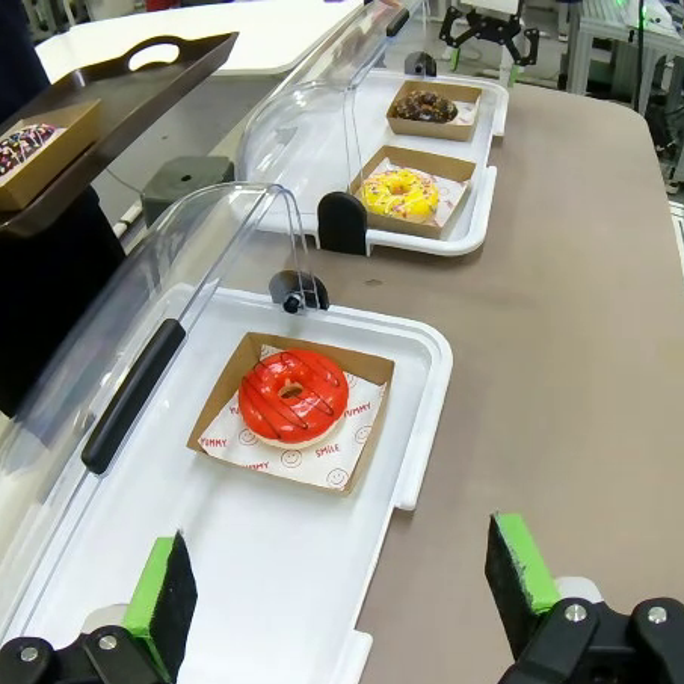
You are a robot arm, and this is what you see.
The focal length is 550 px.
### Sweeping your eyes right to left across the picture, which one do you see second, the yellow sprinkled donut at (405, 195) or the red-glazed donut at (293, 396)?
the red-glazed donut

### If an outpainting tool extended the scene outward past the red-glazed donut at (293, 396), away from the yellow sprinkled donut at (405, 195), which border would grow, right or left?
left

